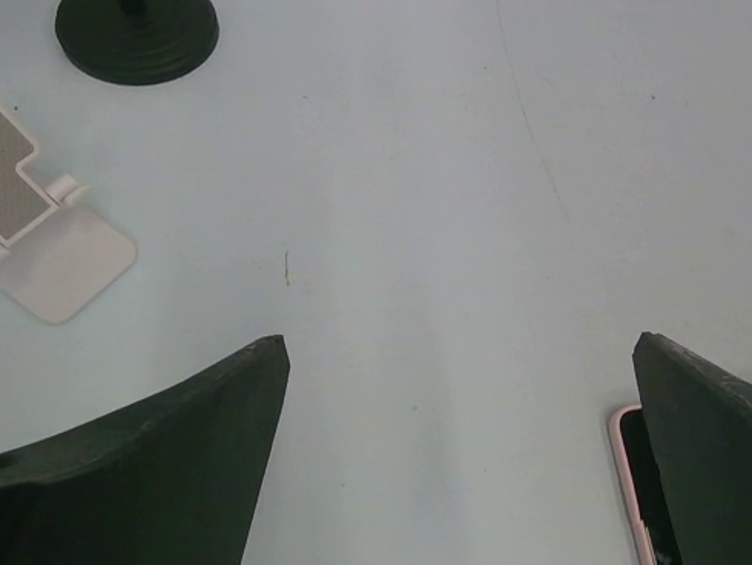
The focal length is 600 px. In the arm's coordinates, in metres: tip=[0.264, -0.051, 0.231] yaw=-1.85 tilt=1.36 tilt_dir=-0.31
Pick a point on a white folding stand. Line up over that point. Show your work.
White folding stand: pixel (48, 237)
Spot straight below the gripper: (402, 472)
Error right in the image ≈ -0.228 m
Error up in the image ≈ 0.133 m
Image right, in the arm's axes = (cos(yaw), sin(yaw)) = (cos(-1.85), sin(-1.85)) = (-0.276, -0.961)
Image up, in the arm's axes = (-sin(yaw), cos(yaw)) = (0.961, -0.276)
Move = error right × image right + error up × image up = -0.228 × (-0.276, -0.961) + 0.133 × (0.961, -0.276) = (0.191, 0.182) m
New position = tip + move = (0.264, -0.051) + (0.191, 0.182) = (0.455, 0.131) m
Length of the move = √(0.191² + 0.182²) = 0.264 m
Lined up already (within 0.02 m)? 0.264 ≥ 0.02, so no
